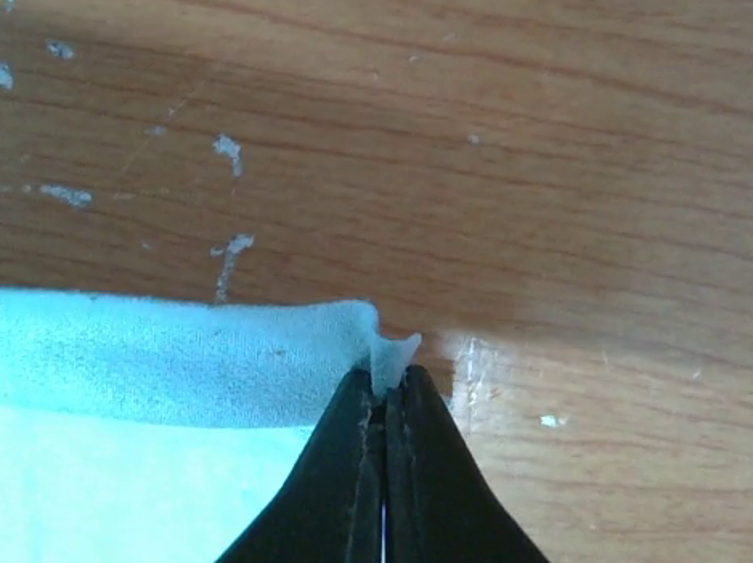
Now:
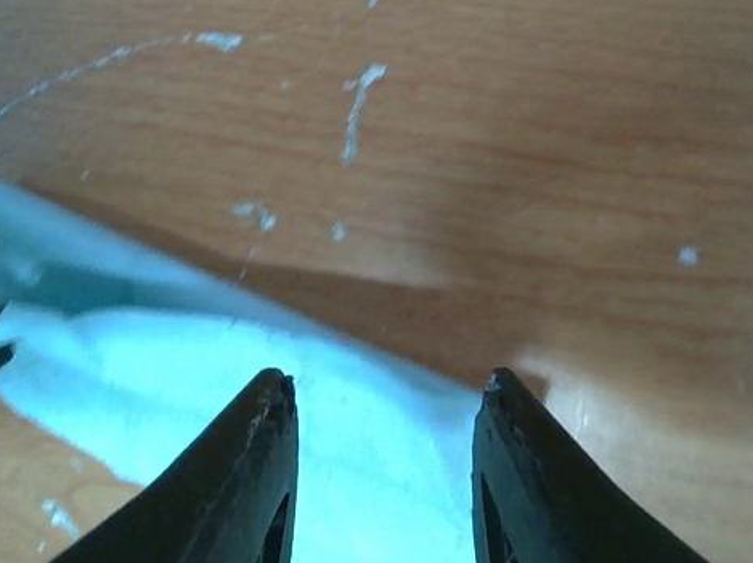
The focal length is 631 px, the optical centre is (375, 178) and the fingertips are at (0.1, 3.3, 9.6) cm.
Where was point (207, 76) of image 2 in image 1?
[56, 230]
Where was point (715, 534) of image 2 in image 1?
out of view
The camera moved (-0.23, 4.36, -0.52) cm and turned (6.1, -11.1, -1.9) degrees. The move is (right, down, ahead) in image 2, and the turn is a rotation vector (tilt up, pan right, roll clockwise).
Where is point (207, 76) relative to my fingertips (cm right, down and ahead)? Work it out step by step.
Match in image 1: (56, 230)
Lens distortion: small
With the camera's turn undone = (56, 230) rotated by (-6.1, 11.1, 1.9) degrees = (192, 284)
Parallax in y = 284 − 76 = 208 px
Pixels from centre = 284 − 178 = 106 px
Depth = (focal length × move down − pixels from centre × move ahead) / parallax = (631 × 4.36 − 106 × (-0.52)) / 208 = (2751.16 − (-55.12)) / 208 = 2806.28 / 208 = 13.5 cm
Right of the camera = (x − centre x) × depth / focal length = (207 − 375) × 13.5 / 631 = -3.6 cm
Down from the camera = (y − centre y) × depth / focal length = (76 − 178) × 13.5 / 631 = -2.2 cm
Offset = (right, down, depth) − fingertips = (-3.6, -2.2, 13.5) − (0.1, 3.3, 9.6) = (-3.7, -5.5, 3.9) cm
Between the fingers? no
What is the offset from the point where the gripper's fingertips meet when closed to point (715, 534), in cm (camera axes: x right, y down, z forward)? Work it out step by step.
Match in image 1: out of view, so can't triangulate
Estimated depth ≈ 10.9 cm
Right of the camera ≈ 6.0 cm
Down from the camera ≈ 6.3 cm
Offset = (right, down, depth) − fingertips = (6.0, 6.3, 10.9) − (0.1, 3.3, 9.6) = (5.9, 3.0, 1.3) cm
Between the fingers? no
